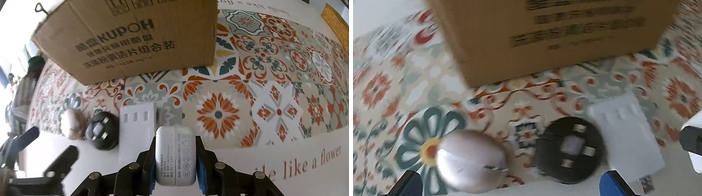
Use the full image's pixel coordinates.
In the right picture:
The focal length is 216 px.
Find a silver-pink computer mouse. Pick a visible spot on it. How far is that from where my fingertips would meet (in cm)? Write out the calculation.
Where the fingertips would meet: at (510, 167), depth ~ 13.1 cm
Silver-pink computer mouse: at (471, 162), depth ~ 15.6 cm
Ahead = object depth - fingertip depth = 15.6 - 13.1 = 2.5 cm
Right of the fingertips ~ -2.9 cm
Down from the fingertips ~ 0.4 cm
Straight-line distance = sqrt(ahead**2 + right**2 + down**2) = sqrt(2.5**2 + (-2.9)**2 + 0.4**2) = 3.8 cm
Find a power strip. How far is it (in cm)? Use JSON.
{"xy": [625, 139], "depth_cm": 16.0}
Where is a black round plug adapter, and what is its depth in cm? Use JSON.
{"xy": [569, 155], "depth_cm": 15.2}
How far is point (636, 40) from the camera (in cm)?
19.3
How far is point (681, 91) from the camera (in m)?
0.188
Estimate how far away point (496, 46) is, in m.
0.169
